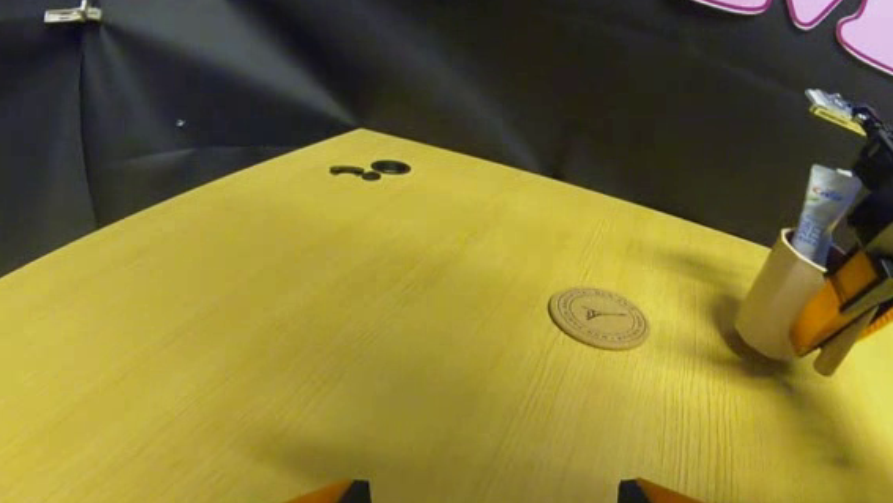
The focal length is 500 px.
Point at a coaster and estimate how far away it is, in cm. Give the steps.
Pixel: (597, 314)
Edge pixels: (548, 305), (647, 330)
Size in the image = sqrt((647 - 548)**2 + (330 - 305)**2) = 102 px
True size ~ 8.8 cm
Depth = focal length * true size / size in the image = 500 * 8.8 / 102 = 43.1 cm
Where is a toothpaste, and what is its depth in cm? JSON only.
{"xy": [835, 188], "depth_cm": 32.7}
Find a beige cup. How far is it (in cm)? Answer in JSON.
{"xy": [786, 283], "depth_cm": 35.2}
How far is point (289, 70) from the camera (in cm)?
65.2
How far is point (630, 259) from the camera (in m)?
0.535
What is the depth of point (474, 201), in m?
0.590
